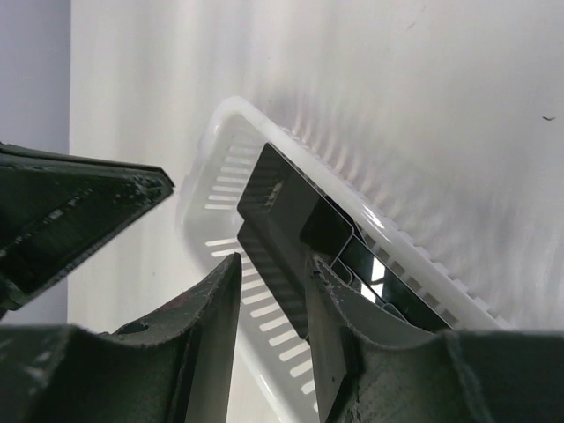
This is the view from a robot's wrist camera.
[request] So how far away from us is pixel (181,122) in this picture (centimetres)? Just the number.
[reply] 29.1
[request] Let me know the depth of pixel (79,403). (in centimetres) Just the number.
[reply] 3.5
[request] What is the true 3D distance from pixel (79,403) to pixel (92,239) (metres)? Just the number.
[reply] 0.145
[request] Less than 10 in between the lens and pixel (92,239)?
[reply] yes
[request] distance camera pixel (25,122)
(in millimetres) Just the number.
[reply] 531
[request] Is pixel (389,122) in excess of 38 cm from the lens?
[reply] no
